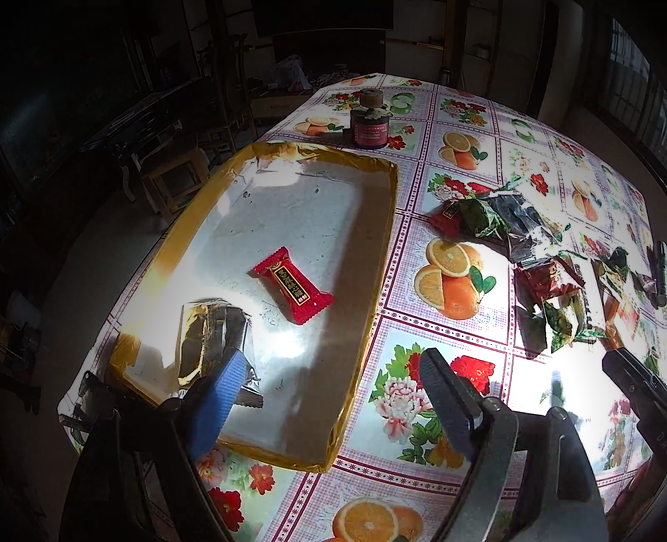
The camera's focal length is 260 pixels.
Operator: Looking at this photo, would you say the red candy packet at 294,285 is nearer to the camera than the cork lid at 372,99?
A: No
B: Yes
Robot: B
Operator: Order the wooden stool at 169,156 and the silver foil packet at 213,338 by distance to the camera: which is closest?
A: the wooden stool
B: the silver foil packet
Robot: B
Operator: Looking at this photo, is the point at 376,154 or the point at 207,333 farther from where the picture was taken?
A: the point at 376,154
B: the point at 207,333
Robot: A
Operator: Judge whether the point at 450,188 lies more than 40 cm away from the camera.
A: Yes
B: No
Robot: B
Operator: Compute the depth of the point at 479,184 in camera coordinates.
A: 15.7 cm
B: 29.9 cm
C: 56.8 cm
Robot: B
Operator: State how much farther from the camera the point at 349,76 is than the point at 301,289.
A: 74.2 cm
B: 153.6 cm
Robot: B
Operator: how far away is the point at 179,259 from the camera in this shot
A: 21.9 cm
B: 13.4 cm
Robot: A
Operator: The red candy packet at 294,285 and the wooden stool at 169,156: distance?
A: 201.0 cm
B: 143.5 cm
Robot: B
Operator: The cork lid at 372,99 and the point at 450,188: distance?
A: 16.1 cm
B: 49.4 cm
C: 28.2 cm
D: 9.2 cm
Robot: A
